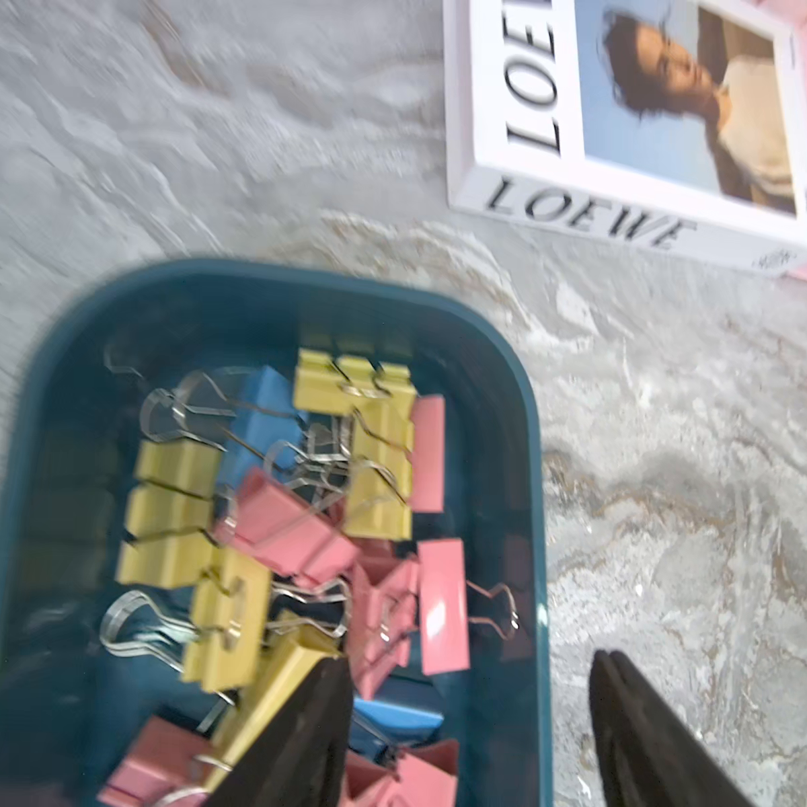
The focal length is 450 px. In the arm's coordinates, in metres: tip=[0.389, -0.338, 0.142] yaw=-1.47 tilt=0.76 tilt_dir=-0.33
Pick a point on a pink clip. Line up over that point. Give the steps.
Pink clip: pixel (430, 405)
Going straight down, the gripper lands at: (380, 594)
Offset right in the image ≈ 0.021 m
Offset up in the image ≈ 0.076 m
Image right, in the arm's axes = (cos(yaw), sin(yaw)) = (cos(-1.47), sin(-1.47)) = (0.101, -0.995)
Image up, in the arm's axes = (-sin(yaw), cos(yaw)) = (0.995, 0.101)
Move = offset right · image right + offset up · image up = 0.021 · (0.101, -0.995) + 0.076 · (0.995, 0.101) = (0.078, -0.013) m
Target = tip + move = (0.389, -0.338) + (0.078, -0.013) = (0.467, -0.351) m
Distance to move = √(0.078² + (-0.013)²) = 0.079 m
Lined up to begin with (within 0.02 m)? 0.079 ≥ 0.02, so no
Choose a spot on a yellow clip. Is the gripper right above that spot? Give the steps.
Yellow clip: pixel (233, 592)
Going straight down, the gripper lands at: (380, 594)
Offset right in the image ≈ -0.055 m
Offset up in the image ≈ 0.003 m
Image right, in the arm's axes = (cos(yaw), sin(yaw)) = (cos(-1.47), sin(-1.47)) = (0.101, -0.995)
Image up, in the arm's axes = (-sin(yaw), cos(yaw)) = (0.995, 0.101)
Move = offset right · image right + offset up · image up = -0.055 · (0.101, -0.995) + 0.003 · (0.995, 0.101) = (-0.003, 0.055) m
Target = tip + move = (0.389, -0.338) + (-0.003, 0.055) = (0.386, -0.283) m
Distance to move = √((-0.003)² + 0.055²) = 0.055 m
Lined up (within 0.02 m)? 0.055 ≥ 0.02, so no
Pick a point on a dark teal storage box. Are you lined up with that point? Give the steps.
Dark teal storage box: pixel (62, 701)
Going straight down, the gripper lands at: (380, 594)
Offset right in the image ≈ -0.101 m
Offset up in the image ≈ -0.025 m
Image right, in the arm's axes = (cos(yaw), sin(yaw)) = (cos(-1.47), sin(-1.47)) = (0.101, -0.995)
Image up, in the arm's axes = (-sin(yaw), cos(yaw)) = (0.995, 0.101)
Move = offset right · image right + offset up · image up = -0.101 · (0.101, -0.995) + (-0.025) · (0.995, 0.101) = (-0.035, 0.098) m
Target = tip + move = (0.389, -0.338) + (-0.035, 0.098) = (0.354, -0.240) m
Distance to move = √((-0.035)² + 0.098²) = 0.104 m
Lined up (within 0.02 m)? 0.104 ≥ 0.02, so no
